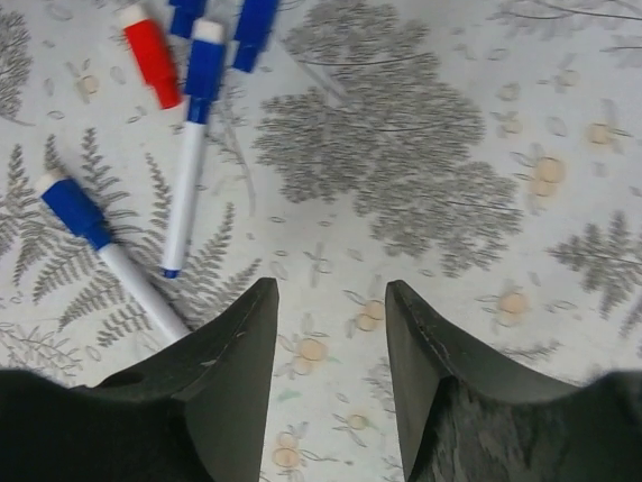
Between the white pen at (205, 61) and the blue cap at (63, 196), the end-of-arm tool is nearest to the white pen.
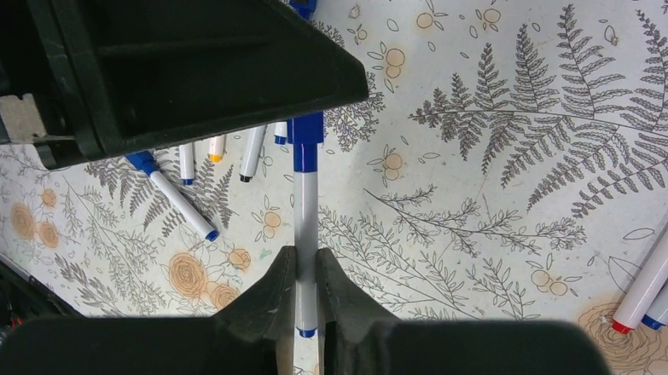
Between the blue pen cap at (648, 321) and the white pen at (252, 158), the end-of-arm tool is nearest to the white pen.
